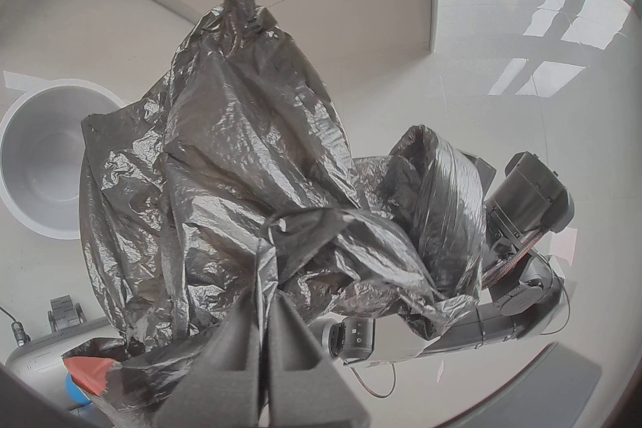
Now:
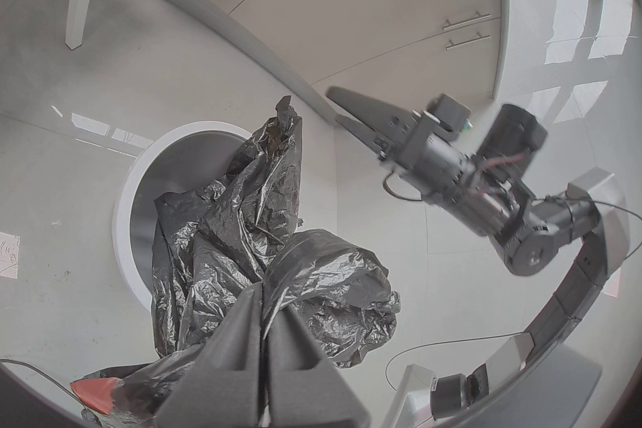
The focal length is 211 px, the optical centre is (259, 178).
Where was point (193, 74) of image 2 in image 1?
[97, 30]
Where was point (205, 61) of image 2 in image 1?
[110, 16]
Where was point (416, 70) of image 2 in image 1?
[334, 14]
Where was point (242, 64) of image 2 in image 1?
[153, 13]
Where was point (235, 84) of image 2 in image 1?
[142, 34]
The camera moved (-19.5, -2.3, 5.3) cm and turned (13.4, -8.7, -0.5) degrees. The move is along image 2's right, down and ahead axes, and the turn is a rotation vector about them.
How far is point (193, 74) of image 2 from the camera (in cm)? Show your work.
Same point in image 1: (97, 30)
Lens distortion: too large to triangulate
Depth by eye ≈ 50.4 cm
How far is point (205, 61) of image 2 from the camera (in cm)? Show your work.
Same point in image 1: (110, 16)
Lens distortion: too large to triangulate
Depth by eye ≈ 53.8 cm
